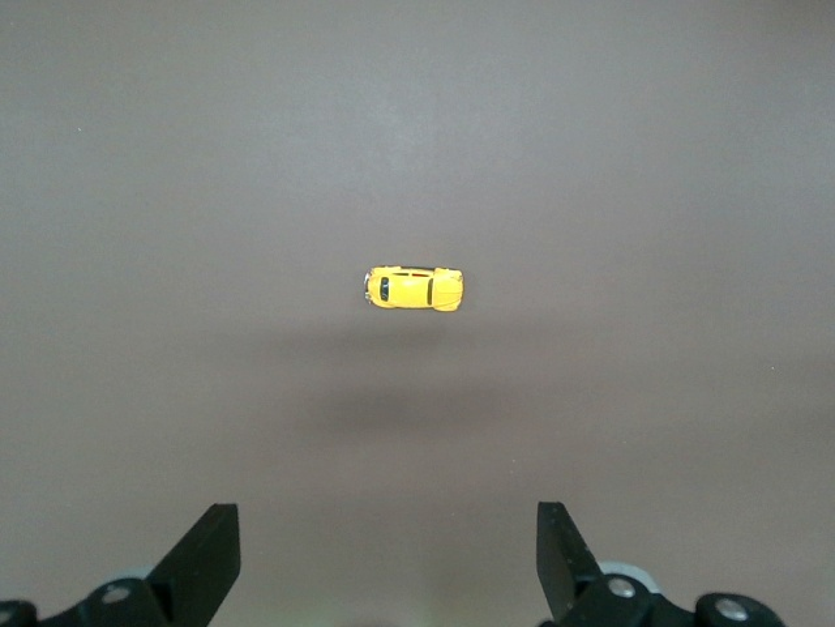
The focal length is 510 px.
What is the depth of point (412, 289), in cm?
55.3
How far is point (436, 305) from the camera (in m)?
0.56
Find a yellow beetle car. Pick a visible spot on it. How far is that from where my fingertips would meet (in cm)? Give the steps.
Where the fingertips would meet: pixel (389, 510), depth: about 16.4 cm
Yellow beetle car: pixel (393, 286), depth: about 55.2 cm
Ahead = object depth - fingertip depth = 55.2 - 16.4 = 38.8 cm
Right of the fingertips: about -2.0 cm
Down from the fingertips: about -9.8 cm
Total distance = sqrt(ahead^2 + right^2 + down^2) = sqrt(38.8^2 + (-2.0)^2 + (-9.8)^2) = 40.1 cm
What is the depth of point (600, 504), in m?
0.65
